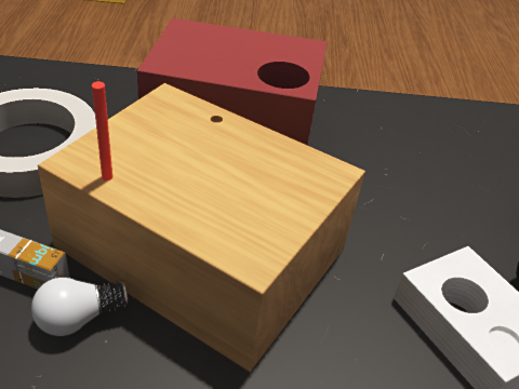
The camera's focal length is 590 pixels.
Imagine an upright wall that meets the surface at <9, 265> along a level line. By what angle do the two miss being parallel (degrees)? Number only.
0
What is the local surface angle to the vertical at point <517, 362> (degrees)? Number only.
90
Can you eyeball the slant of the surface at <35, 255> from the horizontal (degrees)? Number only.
0
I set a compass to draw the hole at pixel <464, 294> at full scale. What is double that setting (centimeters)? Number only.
2.7
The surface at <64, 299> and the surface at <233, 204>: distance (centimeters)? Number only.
10.6
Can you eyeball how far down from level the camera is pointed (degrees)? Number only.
42
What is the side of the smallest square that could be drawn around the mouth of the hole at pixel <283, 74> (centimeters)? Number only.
3.9
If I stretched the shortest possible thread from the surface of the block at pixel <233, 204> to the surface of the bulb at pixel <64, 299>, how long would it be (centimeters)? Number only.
0.5
